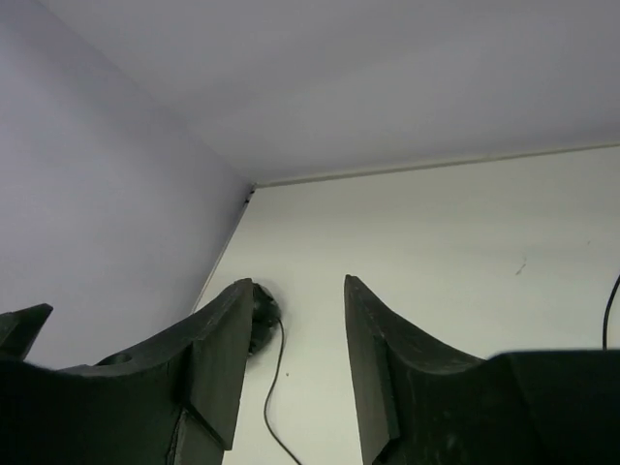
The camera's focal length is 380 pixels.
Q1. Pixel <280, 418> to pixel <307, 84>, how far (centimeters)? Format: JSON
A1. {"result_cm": 53.7}

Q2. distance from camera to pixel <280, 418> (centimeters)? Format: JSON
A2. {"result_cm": 57.5}

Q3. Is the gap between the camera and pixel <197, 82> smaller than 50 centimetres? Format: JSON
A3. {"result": false}

